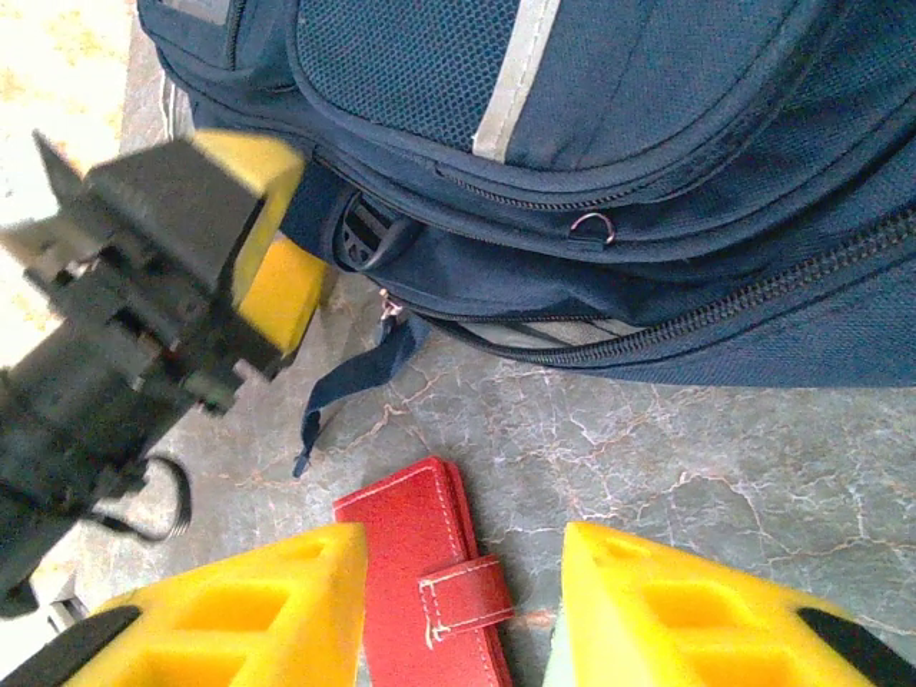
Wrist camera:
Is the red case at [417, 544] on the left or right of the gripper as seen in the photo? left
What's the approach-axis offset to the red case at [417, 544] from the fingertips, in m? 0.094
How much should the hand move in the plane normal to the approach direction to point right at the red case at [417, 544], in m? left by 0.019, then down by 0.096
